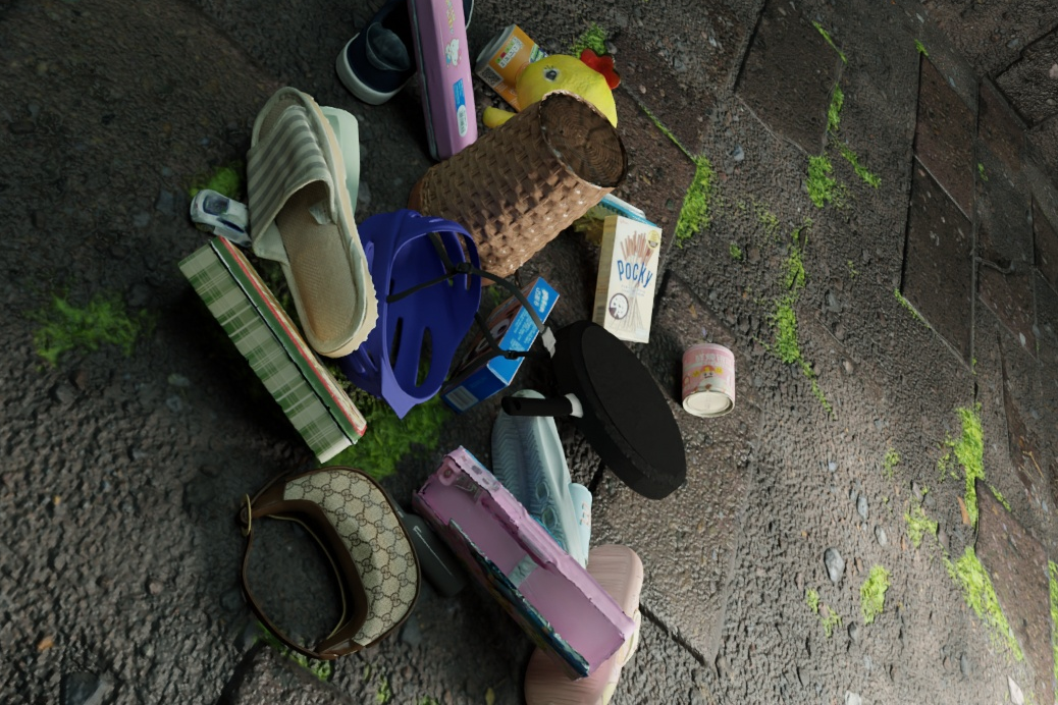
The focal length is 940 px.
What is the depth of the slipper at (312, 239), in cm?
84.1
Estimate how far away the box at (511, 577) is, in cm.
83.9
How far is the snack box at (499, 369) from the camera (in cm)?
99.3
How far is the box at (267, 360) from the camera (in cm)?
80.3
